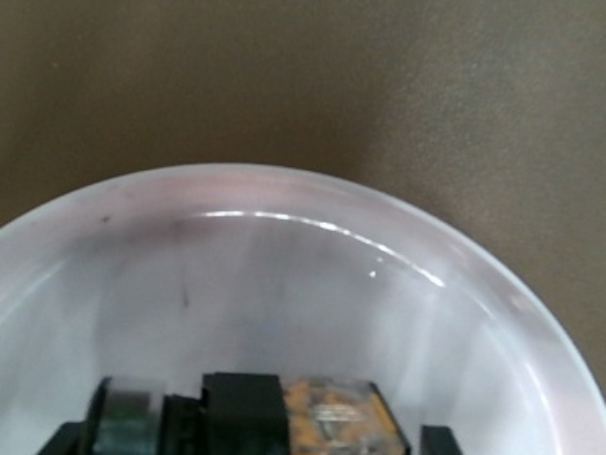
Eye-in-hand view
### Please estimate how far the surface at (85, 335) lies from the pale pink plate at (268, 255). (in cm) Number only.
5.1

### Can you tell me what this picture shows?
A shiny, pale round dish with a pinkish rim sits on a brownish surface, with black parts and a clear piece showing orange at the bottom edge.

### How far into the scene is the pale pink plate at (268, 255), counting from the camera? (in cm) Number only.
15.5

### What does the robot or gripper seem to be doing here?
The gripper appears to be held over a dish, though the exact task isn't clear.

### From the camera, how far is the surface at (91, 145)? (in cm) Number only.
15.6

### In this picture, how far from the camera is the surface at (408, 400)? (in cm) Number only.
16.2

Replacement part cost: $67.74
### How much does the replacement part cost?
The replacement part costs $67.74.

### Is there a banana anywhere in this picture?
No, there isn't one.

